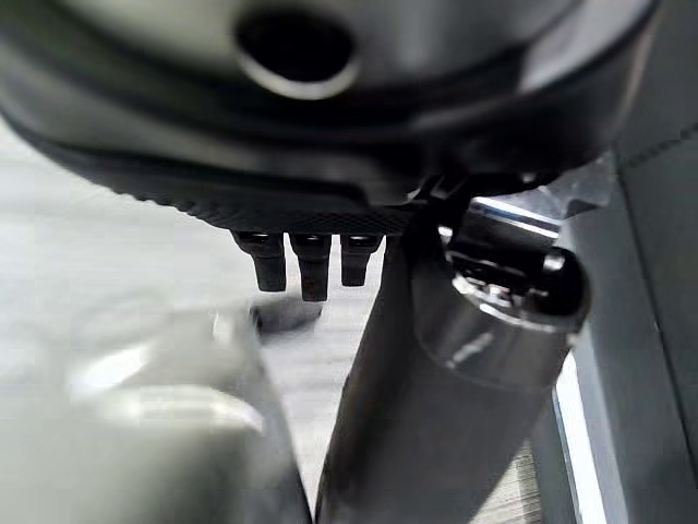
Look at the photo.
Query: Quick sanity check: point x=502, y=222 more than 10 cm out from the camera? Return a boolean.
Result: false
Query: how far away is point x=142, y=93 from the camera in this shot
I need it in cm. A rough figure will do. Just the number.
Result: 5
Query: Please estimate how far point x=555, y=205 lies from point x=231, y=174. I need it in cm. A rough figure will do. Just the number.
Result: 6
Query: distance point x=139, y=173 and point x=321, y=281
I need it in cm. A rough figure will do. Just the number.
Result: 12
Query: Find out if point x=231, y=174 is farther than 10 cm from the camera
Return a boolean.
Result: false
Query: Camera distance of point x=139, y=173 in cm? A rough figure will do. Just the number.
Result: 6
